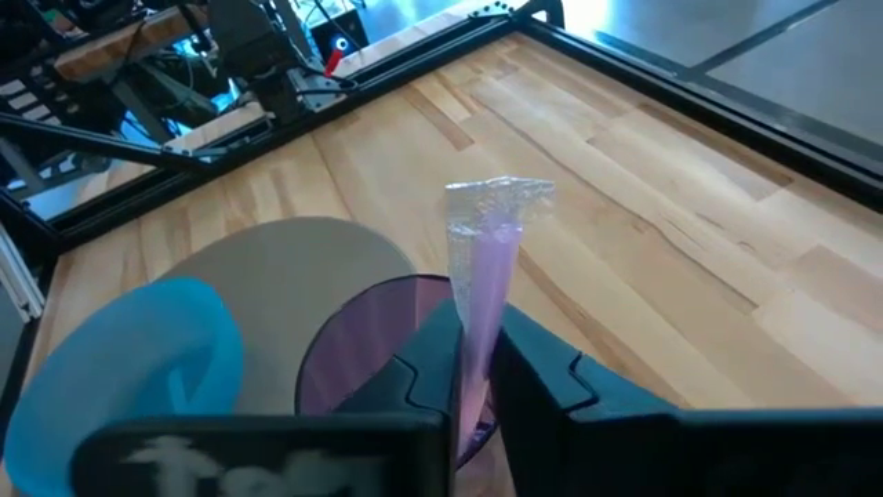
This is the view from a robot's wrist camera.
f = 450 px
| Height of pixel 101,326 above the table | 0.061 m |
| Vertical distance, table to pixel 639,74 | 0.016 m |
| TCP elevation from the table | 0.216 m |
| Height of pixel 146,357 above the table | 0.020 m |
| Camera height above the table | 0.309 m |
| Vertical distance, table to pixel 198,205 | 0.000 m |
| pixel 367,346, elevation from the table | 0.139 m |
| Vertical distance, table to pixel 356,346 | 0.142 m |
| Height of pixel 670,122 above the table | 0.000 m |
